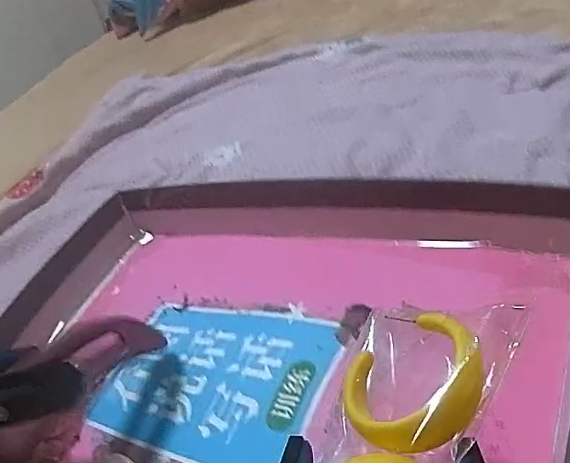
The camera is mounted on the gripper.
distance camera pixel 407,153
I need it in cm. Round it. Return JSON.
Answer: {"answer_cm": 33}
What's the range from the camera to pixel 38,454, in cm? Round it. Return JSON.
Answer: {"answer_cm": 22}
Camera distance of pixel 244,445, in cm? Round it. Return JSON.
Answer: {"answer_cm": 20}
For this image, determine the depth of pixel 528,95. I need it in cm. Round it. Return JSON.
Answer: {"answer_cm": 36}
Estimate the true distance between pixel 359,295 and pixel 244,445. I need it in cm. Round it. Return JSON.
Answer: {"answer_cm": 9}
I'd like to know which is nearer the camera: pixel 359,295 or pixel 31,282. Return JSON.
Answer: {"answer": "pixel 359,295"}
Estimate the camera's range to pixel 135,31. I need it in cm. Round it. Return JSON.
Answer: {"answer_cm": 148}
